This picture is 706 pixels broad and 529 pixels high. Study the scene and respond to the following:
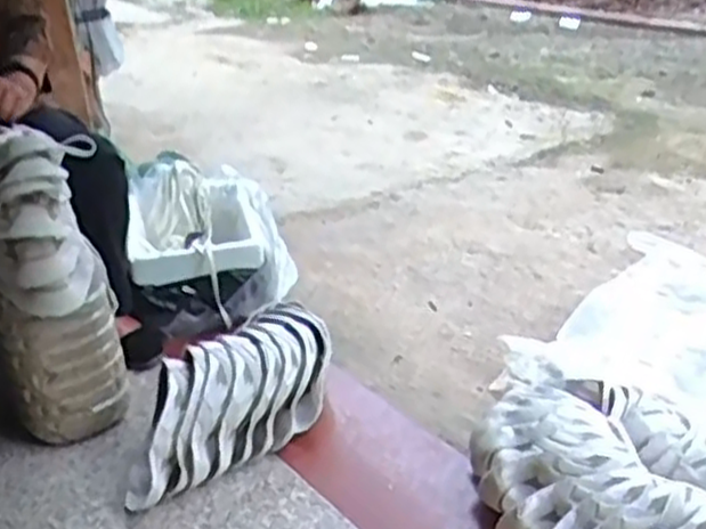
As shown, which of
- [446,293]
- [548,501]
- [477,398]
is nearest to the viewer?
[548,501]

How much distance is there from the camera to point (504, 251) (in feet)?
7.079

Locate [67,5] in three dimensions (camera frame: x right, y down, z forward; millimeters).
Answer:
(-796, -725, 2355)

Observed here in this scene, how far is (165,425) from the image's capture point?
4.031 ft

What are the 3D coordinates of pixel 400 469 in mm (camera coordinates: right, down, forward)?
(69, 296, 1240)

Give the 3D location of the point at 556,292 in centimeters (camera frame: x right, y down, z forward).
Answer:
(45.6, 6.3, 194.8)

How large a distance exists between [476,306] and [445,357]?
0.923 feet

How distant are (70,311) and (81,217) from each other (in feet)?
0.576

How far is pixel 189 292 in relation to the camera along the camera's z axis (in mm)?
1645

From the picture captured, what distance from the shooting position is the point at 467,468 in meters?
1.233

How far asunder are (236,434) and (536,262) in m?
1.040

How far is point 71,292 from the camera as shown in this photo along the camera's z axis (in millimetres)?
1246

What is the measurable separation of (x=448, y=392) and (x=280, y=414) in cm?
31.1

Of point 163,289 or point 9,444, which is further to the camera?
point 163,289

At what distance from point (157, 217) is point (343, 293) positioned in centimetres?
46.9

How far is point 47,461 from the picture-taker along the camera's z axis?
133.6cm

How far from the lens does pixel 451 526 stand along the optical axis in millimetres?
1149

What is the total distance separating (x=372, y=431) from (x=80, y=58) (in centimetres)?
155.8

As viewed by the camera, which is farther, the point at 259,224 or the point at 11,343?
the point at 259,224

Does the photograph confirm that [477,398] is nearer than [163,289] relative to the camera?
Yes

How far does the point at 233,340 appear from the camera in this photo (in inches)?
53.24

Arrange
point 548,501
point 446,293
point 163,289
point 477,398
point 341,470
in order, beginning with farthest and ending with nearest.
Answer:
point 446,293 > point 163,289 > point 477,398 > point 341,470 > point 548,501

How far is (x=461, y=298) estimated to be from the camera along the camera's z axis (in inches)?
74.40
